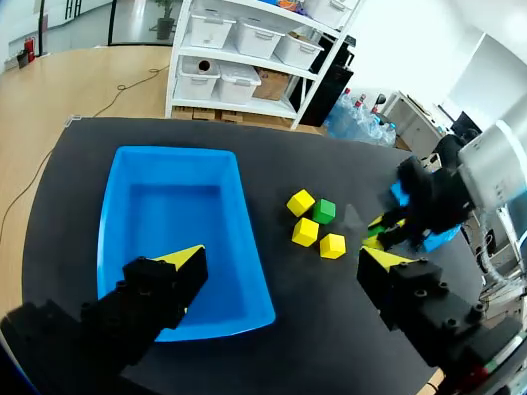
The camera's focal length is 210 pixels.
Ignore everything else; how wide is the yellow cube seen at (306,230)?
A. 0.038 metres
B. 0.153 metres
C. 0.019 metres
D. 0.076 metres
A
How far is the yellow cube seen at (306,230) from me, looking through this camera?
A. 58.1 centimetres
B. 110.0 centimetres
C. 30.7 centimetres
C
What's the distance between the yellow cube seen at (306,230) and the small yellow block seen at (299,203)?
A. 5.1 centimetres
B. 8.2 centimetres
A
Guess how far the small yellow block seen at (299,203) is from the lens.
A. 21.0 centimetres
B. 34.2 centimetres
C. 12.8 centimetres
B
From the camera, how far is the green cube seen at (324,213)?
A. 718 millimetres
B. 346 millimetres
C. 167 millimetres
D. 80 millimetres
B
